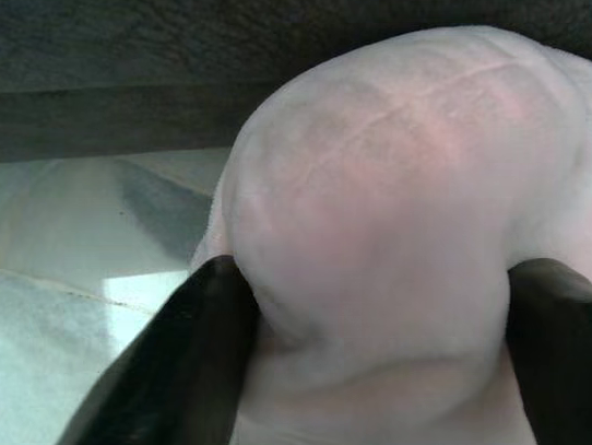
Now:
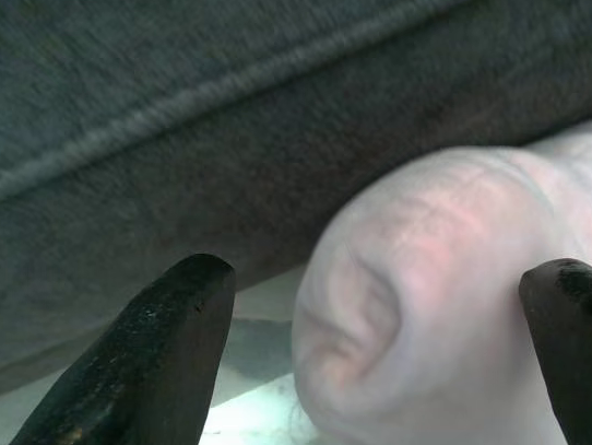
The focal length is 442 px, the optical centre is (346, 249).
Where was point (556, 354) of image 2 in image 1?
on the gripper
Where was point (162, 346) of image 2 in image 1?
on the gripper
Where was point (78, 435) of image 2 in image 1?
on the gripper
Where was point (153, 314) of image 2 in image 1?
on the gripper
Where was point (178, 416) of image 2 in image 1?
on the gripper
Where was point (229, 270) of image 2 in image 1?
on the gripper
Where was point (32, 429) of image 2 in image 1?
on the gripper
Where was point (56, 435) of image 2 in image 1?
on the gripper
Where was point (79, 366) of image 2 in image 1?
on the gripper
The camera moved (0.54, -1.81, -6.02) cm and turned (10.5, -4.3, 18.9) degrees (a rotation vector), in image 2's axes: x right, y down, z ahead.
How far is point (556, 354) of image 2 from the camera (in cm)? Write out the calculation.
Same point in image 1: it moves with the camera, so can't triangulate
Depth by eye ≈ 8.5 cm
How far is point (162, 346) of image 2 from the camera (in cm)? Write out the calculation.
Same point in image 1: it moves with the camera, so can't triangulate
Depth by eye ≈ 6.5 cm
